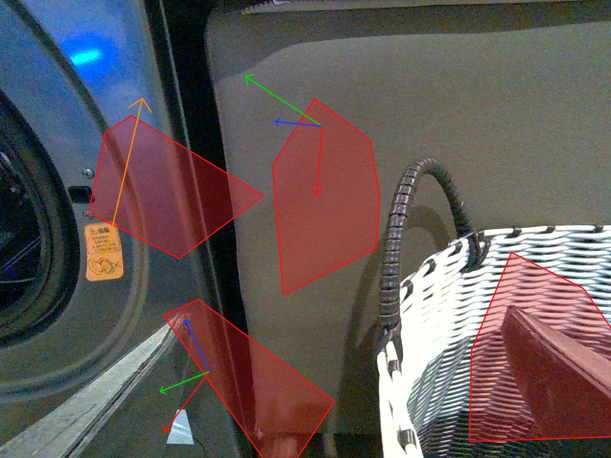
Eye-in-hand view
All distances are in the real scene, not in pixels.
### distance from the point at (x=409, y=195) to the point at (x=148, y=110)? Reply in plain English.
About 7.7 in.

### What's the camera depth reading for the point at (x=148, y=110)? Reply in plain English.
10.9 in.

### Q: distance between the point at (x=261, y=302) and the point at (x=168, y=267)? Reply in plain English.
4.0 in

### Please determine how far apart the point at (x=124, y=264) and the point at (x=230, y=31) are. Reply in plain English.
Roughly 8.7 in.

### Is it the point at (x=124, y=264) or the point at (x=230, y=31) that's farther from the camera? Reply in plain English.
That would be the point at (x=124, y=264).

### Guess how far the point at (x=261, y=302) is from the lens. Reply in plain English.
The camera is 15.4 in from the point at (x=261, y=302).

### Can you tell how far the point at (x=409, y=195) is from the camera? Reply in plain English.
Roughly 8.5 in.

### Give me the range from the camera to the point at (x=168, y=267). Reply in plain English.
Depth: 13.6 in.

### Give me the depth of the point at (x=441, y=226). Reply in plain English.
Roughly 13.2 in from the viewpoint.

